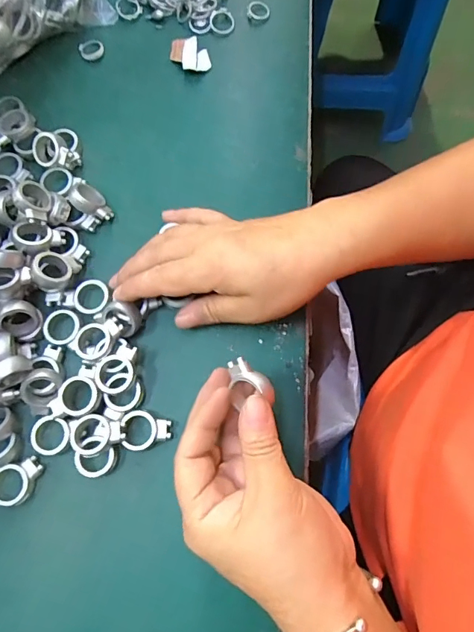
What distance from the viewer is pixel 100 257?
321 millimetres

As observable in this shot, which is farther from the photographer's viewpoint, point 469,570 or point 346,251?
point 346,251

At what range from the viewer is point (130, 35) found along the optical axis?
0.38m

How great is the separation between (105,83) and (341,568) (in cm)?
39.8

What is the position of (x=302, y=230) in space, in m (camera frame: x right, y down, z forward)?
(0.040, -0.052, 0.258)

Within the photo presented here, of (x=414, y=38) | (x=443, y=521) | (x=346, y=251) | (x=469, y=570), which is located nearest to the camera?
(x=469, y=570)

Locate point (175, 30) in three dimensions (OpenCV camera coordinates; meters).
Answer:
(-0.055, -0.255, 0.375)

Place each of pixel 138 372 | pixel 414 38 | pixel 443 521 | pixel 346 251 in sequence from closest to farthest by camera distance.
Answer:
1. pixel 443 521
2. pixel 346 251
3. pixel 138 372
4. pixel 414 38

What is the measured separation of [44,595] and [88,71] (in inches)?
15.88

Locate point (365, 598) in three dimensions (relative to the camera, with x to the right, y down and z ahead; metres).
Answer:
(0.064, 0.141, 0.210)

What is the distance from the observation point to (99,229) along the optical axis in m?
0.33

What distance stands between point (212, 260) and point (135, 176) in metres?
0.14

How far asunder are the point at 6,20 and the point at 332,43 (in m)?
1.12

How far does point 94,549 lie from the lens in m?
0.27

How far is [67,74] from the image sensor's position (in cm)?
36.7

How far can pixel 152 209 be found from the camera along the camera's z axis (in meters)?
0.33

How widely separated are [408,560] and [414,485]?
0.04 meters

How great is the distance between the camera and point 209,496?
21.5 cm

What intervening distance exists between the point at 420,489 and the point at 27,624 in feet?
0.82

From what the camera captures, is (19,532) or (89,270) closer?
(19,532)

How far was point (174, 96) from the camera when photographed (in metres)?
0.36

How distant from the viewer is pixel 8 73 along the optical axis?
374 millimetres

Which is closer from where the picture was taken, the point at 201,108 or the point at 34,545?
the point at 34,545
